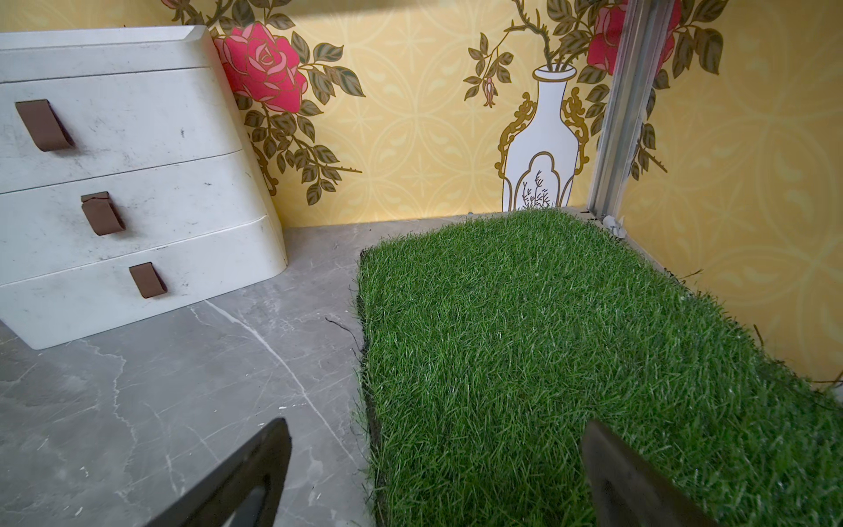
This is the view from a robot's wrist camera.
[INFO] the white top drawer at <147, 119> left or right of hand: left
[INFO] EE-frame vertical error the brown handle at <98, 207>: up: 0.4 cm
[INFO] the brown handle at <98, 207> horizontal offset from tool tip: left: 33.7 cm
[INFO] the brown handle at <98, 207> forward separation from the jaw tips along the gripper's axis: 22.5 cm
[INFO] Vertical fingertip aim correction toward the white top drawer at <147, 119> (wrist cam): up
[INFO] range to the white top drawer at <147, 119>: 29.4 cm
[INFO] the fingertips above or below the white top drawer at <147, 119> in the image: below
